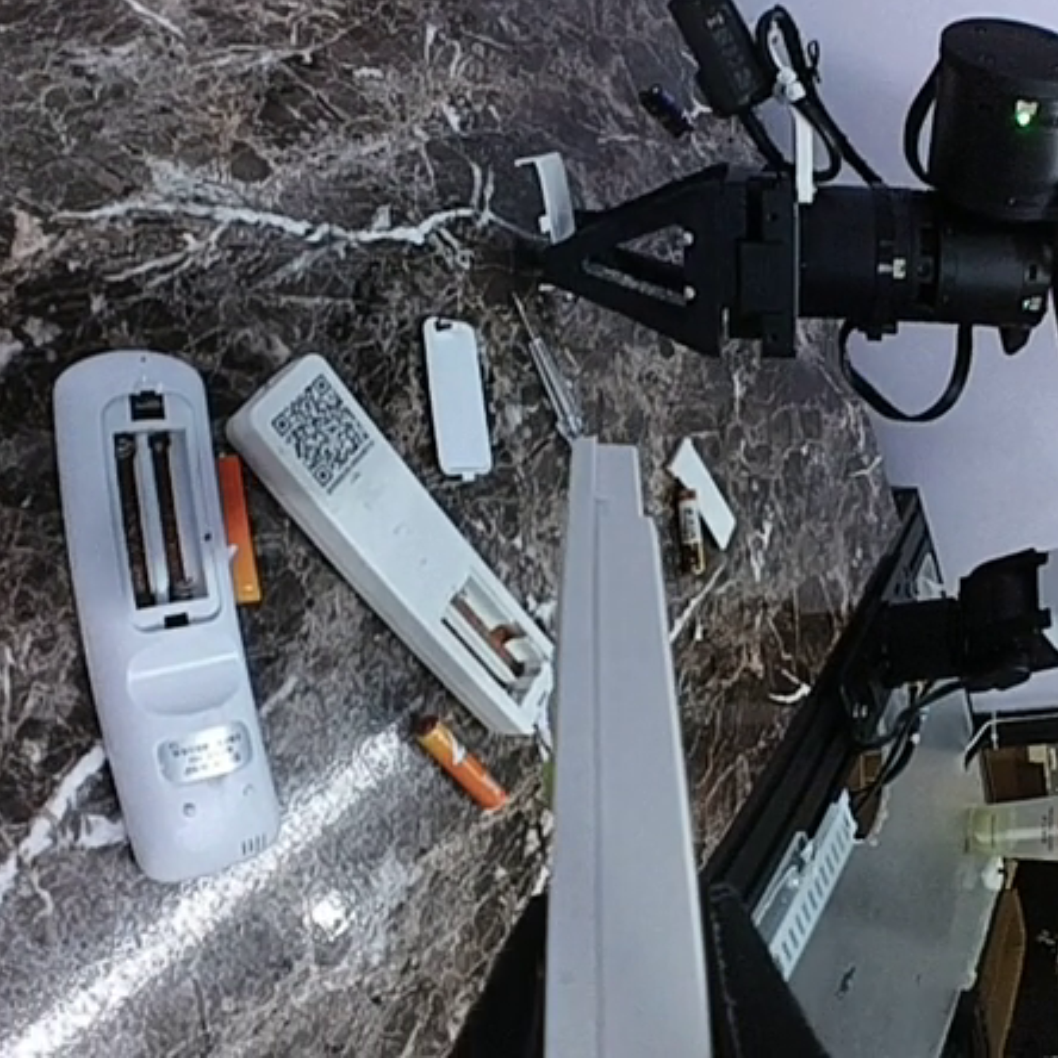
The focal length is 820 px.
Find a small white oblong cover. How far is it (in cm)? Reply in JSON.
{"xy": [456, 391], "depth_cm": 30.5}
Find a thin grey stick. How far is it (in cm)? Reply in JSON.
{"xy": [551, 380], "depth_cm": 35.0}
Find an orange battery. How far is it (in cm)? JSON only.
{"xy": [241, 554], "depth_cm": 21.9}
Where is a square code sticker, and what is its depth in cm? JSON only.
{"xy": [320, 434], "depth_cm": 23.3}
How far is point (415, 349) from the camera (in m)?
0.296
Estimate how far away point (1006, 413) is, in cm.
69.5
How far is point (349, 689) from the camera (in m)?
0.248
